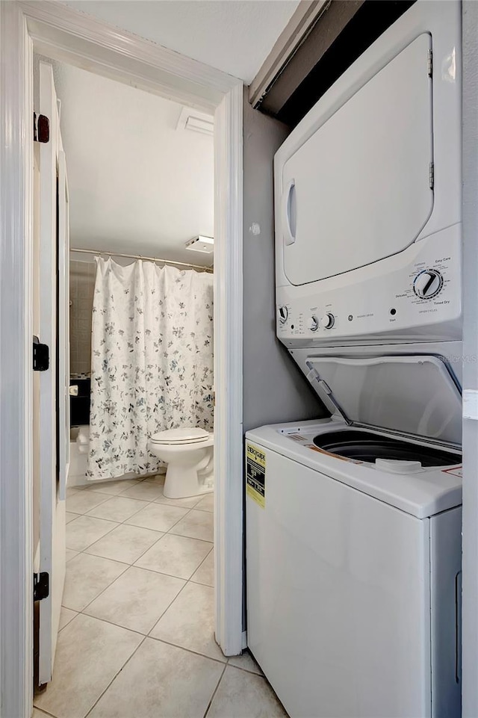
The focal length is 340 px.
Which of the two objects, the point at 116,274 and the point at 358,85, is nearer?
the point at 358,85

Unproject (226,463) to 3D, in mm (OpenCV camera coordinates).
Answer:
(-46, 392, 1293)

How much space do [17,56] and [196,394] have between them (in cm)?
272

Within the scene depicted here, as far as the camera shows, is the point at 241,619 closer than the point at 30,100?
No

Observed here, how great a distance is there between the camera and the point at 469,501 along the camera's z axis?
0.56 meters

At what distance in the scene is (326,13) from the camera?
956 mm

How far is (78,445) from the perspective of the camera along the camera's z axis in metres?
3.02

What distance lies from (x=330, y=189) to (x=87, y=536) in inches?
92.1

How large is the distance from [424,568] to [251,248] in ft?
3.70

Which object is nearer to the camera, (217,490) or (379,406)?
(379,406)

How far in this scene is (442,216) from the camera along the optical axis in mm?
713

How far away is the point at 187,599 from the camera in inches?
63.5

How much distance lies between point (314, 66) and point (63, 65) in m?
0.99

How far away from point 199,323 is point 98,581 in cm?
227

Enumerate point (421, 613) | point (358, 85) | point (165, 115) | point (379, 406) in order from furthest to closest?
point (165, 115)
point (379, 406)
point (358, 85)
point (421, 613)

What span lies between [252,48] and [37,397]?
4.65 feet

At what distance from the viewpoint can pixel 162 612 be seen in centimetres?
153

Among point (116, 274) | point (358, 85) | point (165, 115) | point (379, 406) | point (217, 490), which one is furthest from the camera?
point (116, 274)

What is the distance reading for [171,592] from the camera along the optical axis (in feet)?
5.47

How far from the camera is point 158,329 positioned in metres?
3.26

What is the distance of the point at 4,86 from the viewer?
3.22 ft

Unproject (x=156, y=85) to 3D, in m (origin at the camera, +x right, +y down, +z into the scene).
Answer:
(-0.30, -1.00, 1.26)

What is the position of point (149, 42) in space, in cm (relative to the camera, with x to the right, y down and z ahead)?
(-30, -107, 117)
